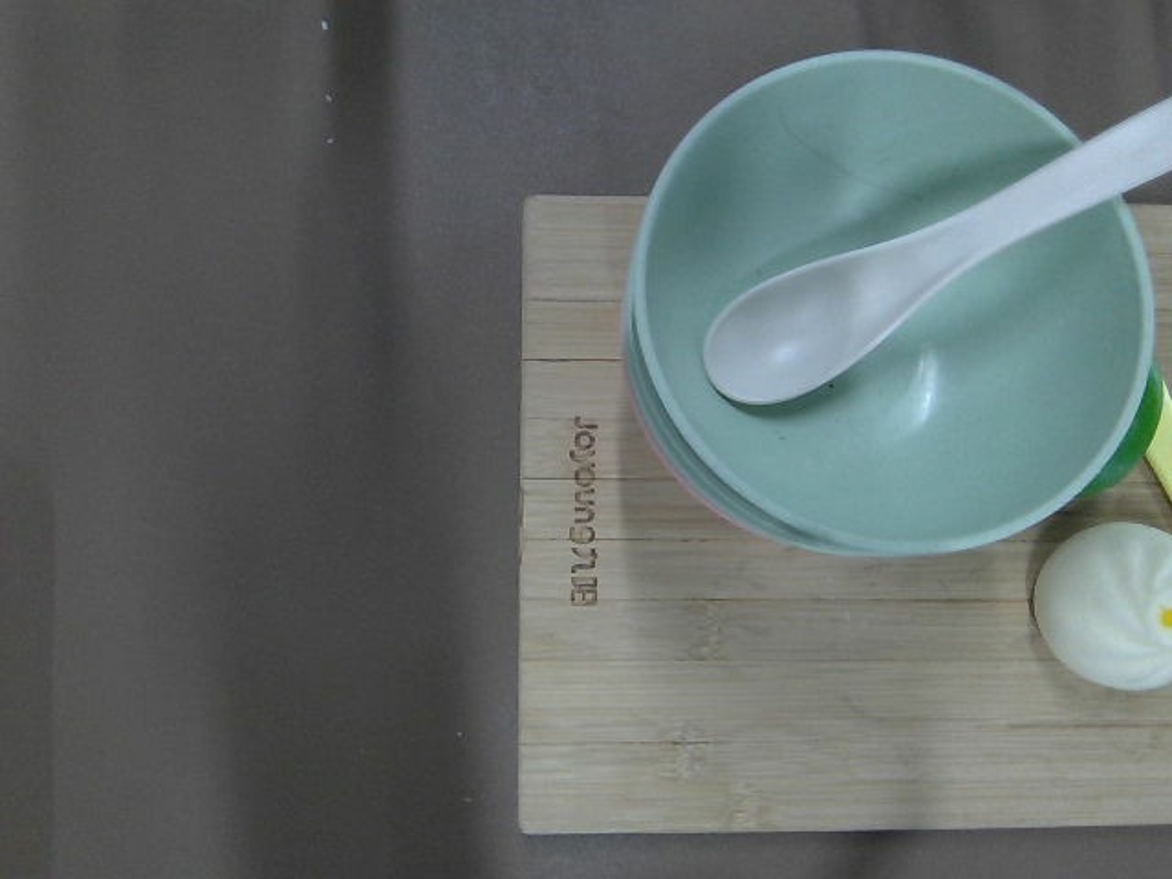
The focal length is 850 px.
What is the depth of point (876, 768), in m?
0.32
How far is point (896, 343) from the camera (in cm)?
27.2
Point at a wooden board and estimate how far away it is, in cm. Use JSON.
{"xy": [722, 678], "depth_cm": 31.7}
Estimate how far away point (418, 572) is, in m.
0.32
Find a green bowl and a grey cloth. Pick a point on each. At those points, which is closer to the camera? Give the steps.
Green bowl: pixel (991, 411), depth: about 25.6 cm
Grey cloth: pixel (262, 196), depth: about 33.1 cm
Depths: 25.6 < 33.1
Closer to the camera: green bowl
